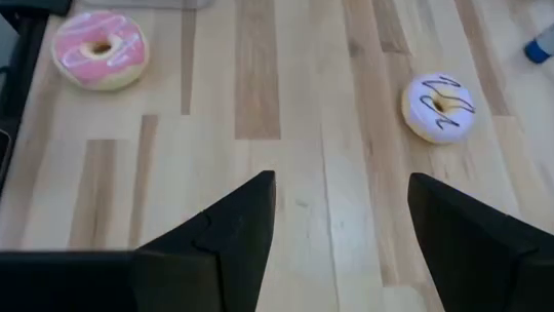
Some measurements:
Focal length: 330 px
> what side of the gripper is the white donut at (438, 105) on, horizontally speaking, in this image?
Right.
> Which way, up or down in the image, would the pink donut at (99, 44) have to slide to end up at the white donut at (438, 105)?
Down.
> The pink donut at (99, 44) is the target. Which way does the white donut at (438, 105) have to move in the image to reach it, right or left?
Left.
